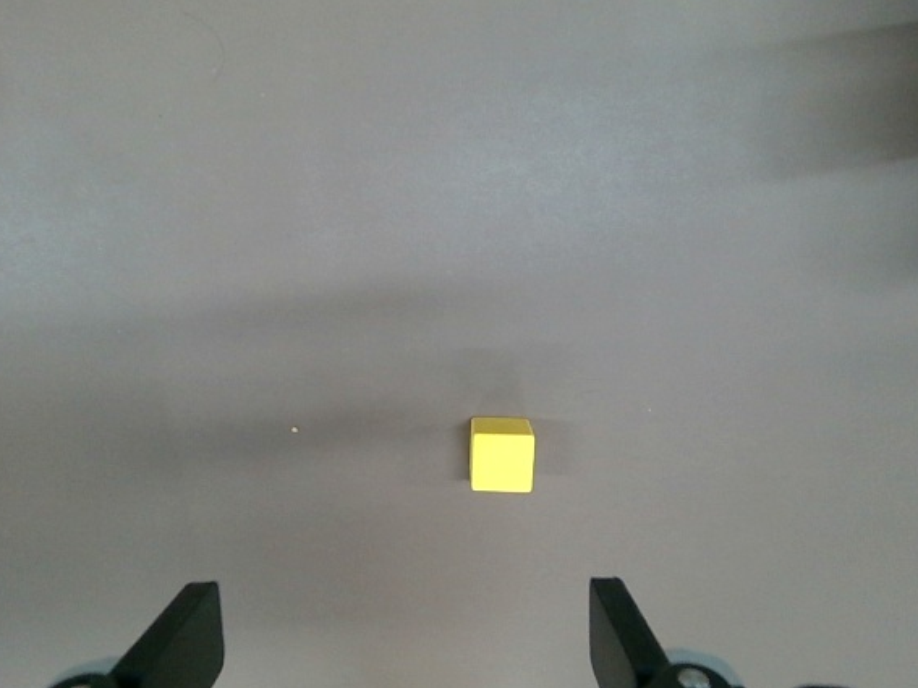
Determine the axial distance between the fingertips and the yellow block. Reply in plain English. Answer: 34.3 centimetres along the approach axis.
How far should you strafe to line up with the yellow block? Reply in plain English. Answer: Just about 5.9 centimetres to the right.
